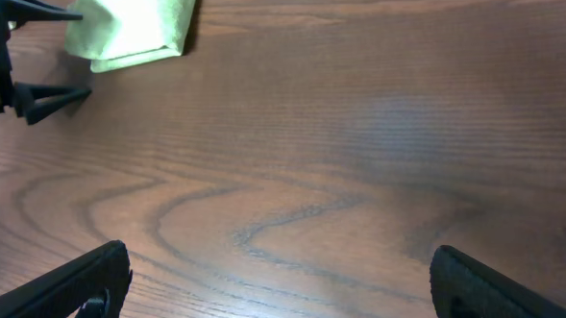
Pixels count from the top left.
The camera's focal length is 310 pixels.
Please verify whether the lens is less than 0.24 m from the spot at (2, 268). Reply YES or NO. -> NO
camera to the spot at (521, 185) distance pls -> 0.220 m from the camera.
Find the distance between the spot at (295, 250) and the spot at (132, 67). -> I'd say 0.306 m.
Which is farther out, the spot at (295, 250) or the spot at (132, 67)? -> The spot at (132, 67) sits farther back.
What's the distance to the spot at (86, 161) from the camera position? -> It's about 0.355 m away.
